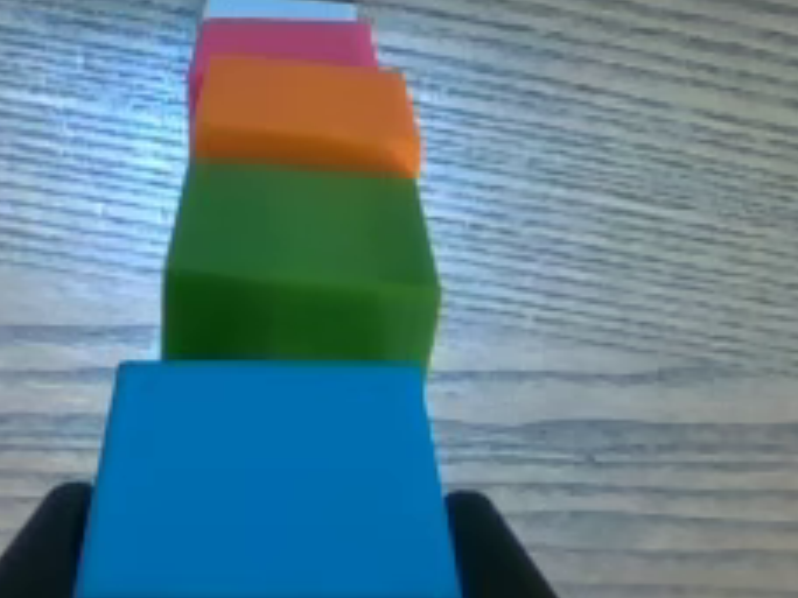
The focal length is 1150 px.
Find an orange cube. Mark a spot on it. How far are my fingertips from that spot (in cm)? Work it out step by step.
Where the fingertips would meet: at (264, 556), depth ≈ 9.9 cm
Orange cube: at (316, 117), depth ≈ 13.4 cm
Forward = object depth − fingertip depth = 13.4 − 9.9 = 3.5 cm
Right of the fingertips ≈ 0.6 cm
Down from the fingertips ≈ -4.1 cm
Total distance = √(forward² + right² + down²) = √(3.5² + 0.6² + (-4.1)²) = 5.4 cm
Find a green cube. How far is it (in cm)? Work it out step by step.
Pixel: (302, 267)
Opposite edges: (171, 260), (433, 267)
Size in the image = √((433 − 171)² + (267 − 260)²) = 262 px
True size ≈ 2.6 cm
Distance = focal length × true size ÷ size in the image = 1150 × 2.6 ÷ 262 = 11.4 cm
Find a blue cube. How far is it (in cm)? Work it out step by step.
Pixel: (271, 582)
Opposite edges: (78, 591), (460, 591)
Size in the image = 460 − 78 = 382 px
True size ≈ 2.6 cm
Distance = focal length × true size ÷ size in the image = 1150 × 2.6 ÷ 382 = 7.8 cm
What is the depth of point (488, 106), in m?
0.21
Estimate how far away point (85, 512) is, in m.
0.09
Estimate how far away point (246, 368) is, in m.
0.10
